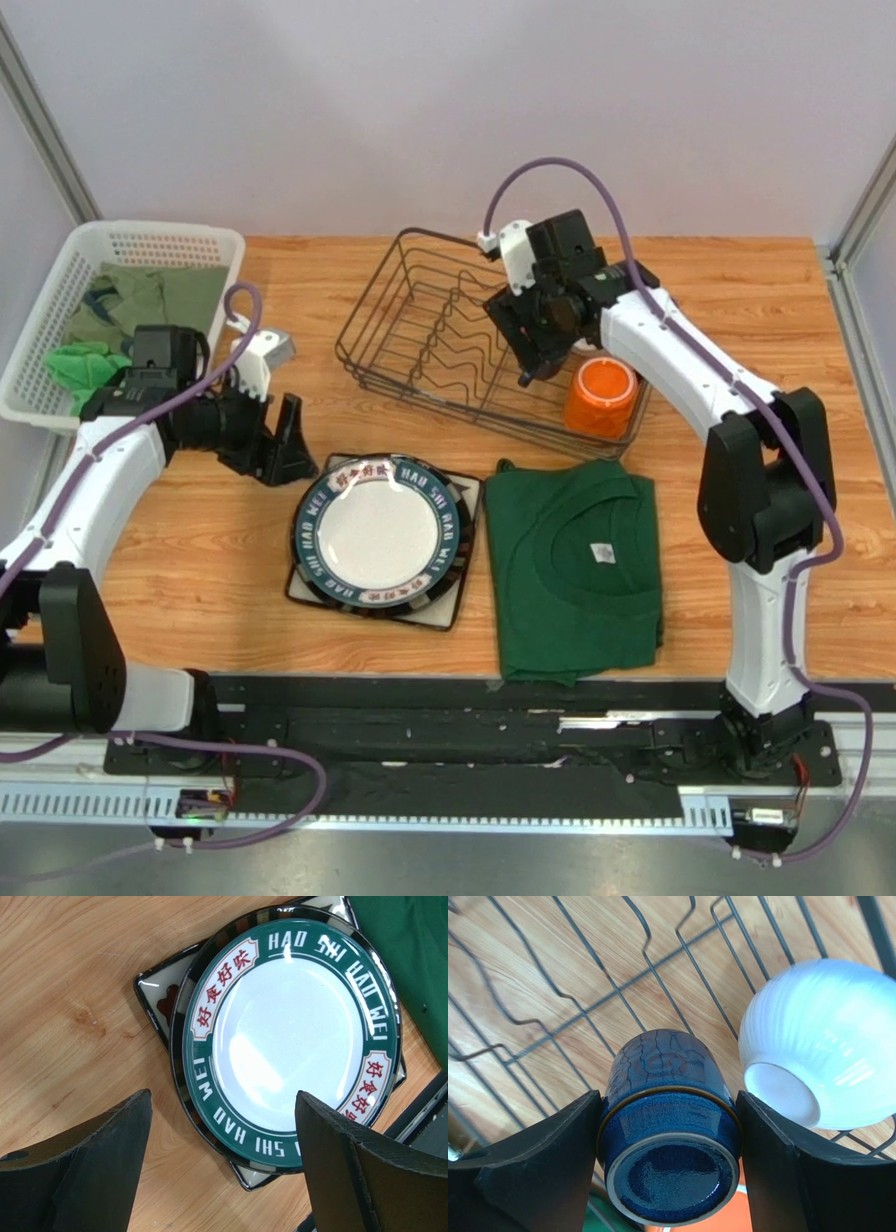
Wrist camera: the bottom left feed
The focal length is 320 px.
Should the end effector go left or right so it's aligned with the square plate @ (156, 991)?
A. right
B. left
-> B
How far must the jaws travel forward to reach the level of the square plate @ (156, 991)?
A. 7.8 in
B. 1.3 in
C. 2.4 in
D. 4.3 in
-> D
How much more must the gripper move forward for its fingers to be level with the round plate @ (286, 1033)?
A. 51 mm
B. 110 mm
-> B
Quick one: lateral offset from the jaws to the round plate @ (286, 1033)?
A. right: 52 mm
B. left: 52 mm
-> A
